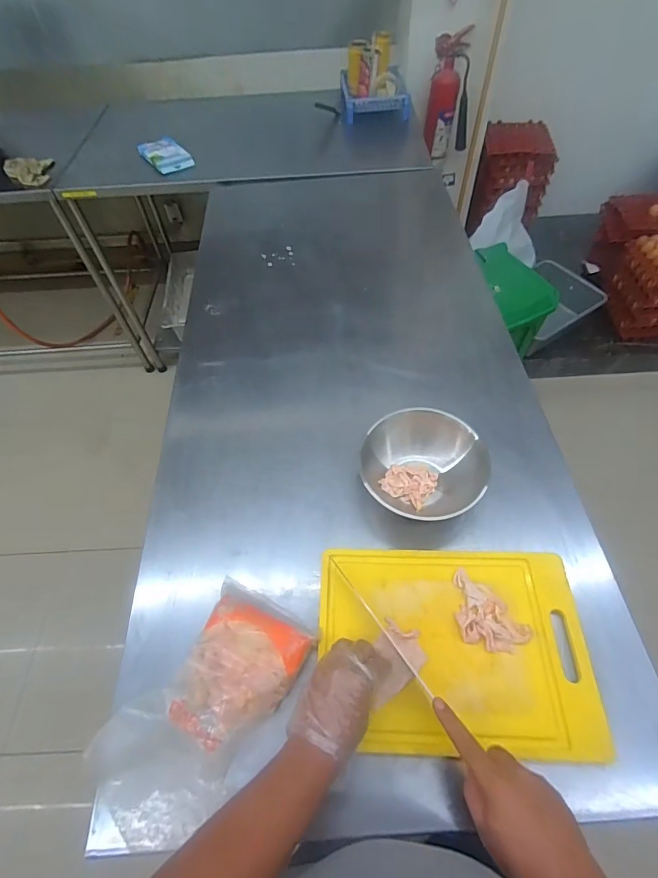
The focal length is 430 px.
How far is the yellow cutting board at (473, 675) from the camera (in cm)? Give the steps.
Opposite edges: (319, 656), (589, 656)
Actual span ≈ 36.0 cm
Span in the image = 589 - 319 = 270 px
Distance = focal length * actual span / span in the image = 430 * 36.0 / 270 = 57.3 cm
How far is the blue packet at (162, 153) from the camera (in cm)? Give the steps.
Opposite edges: (137, 145), (194, 166)
Actual span ≈ 20.2 cm
Span in the image = sqrt((194 - 137)^2 + (166 - 145)^2) = 61 px
Distance = focal length * actual span / span in the image = 430 * 20.2 / 61 = 142.4 cm
